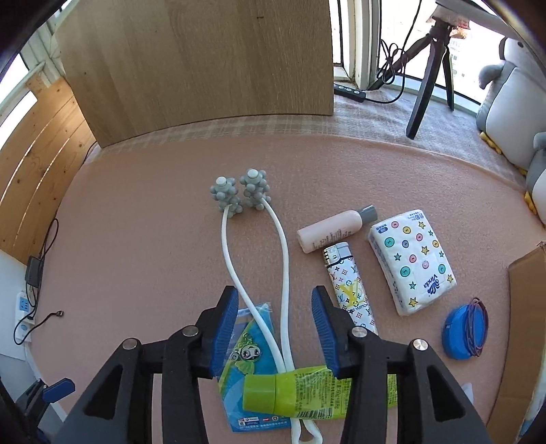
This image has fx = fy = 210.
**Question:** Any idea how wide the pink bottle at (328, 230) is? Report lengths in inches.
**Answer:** 0.8 inches

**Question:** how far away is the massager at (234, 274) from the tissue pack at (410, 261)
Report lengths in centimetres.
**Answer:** 14.3 centimetres

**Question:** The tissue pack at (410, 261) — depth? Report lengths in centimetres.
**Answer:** 13.1 centimetres

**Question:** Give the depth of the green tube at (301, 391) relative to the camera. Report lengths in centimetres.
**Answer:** 8.9 centimetres

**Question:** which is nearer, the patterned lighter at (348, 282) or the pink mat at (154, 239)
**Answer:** The patterned lighter

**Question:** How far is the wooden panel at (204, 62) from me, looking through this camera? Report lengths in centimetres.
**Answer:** 20.8 centimetres

